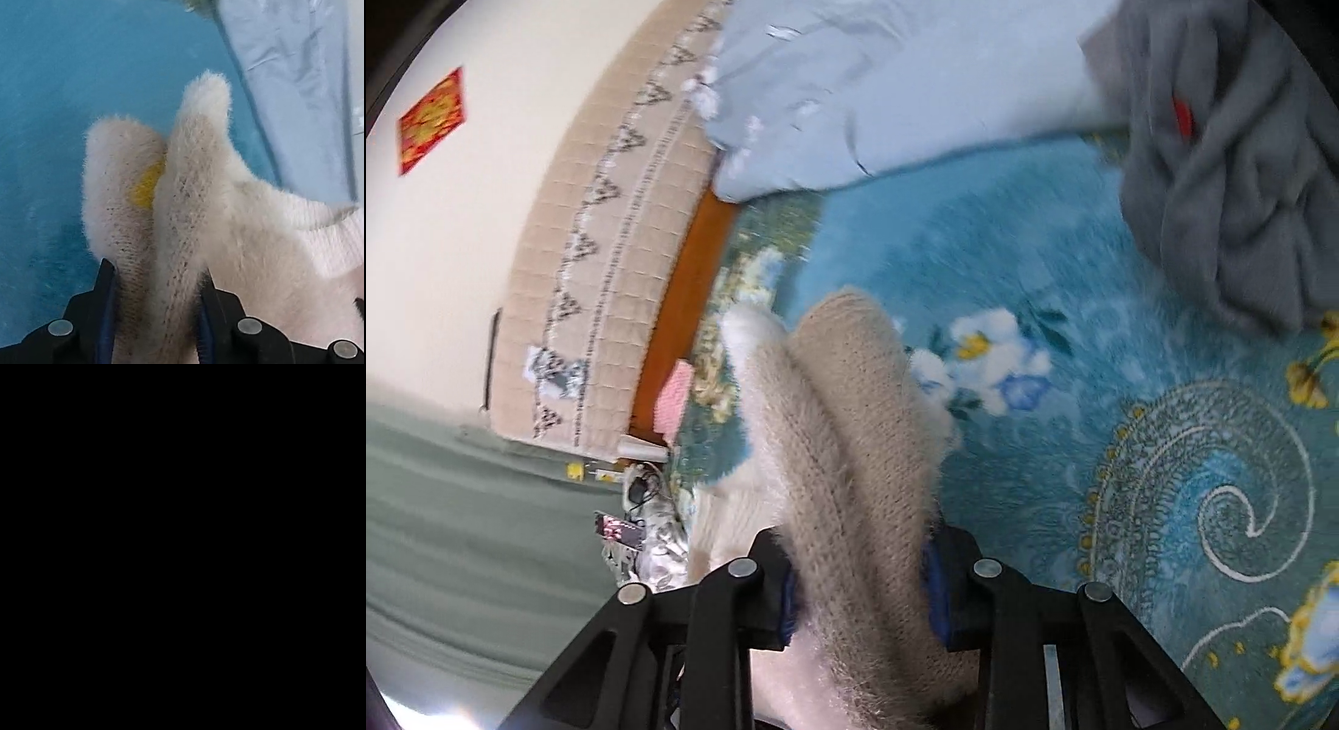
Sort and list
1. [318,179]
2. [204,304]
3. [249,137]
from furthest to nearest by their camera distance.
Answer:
[318,179] → [249,137] → [204,304]

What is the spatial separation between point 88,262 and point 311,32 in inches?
33.12

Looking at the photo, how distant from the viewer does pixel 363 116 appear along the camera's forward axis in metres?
1.515

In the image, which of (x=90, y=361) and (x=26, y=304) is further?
(x=26, y=304)

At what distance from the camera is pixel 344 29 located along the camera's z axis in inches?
38.23

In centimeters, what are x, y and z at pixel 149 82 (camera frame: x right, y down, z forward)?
(-3.5, -11.0, 34.4)

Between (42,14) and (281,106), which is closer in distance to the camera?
(42,14)

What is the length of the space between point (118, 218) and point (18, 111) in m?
0.136

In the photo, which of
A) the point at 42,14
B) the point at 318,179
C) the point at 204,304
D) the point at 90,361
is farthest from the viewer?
the point at 318,179

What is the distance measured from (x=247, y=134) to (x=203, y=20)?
8.73 inches

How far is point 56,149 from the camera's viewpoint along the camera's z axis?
0.221m

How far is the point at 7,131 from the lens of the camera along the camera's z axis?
18.9cm

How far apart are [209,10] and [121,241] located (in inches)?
23.17

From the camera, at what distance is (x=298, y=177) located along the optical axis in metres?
0.614

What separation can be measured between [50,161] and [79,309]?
0.154 m

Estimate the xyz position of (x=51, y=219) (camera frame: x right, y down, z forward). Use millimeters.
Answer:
(-88, 25, 204)

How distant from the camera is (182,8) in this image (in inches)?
18.73

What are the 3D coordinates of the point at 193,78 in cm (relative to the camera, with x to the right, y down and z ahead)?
(1.7, -14.4, 43.1)

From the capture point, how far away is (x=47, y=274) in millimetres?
190

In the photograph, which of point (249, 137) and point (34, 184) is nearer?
point (34, 184)

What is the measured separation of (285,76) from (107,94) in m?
0.511

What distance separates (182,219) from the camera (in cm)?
11.1

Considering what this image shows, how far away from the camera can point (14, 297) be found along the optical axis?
166mm
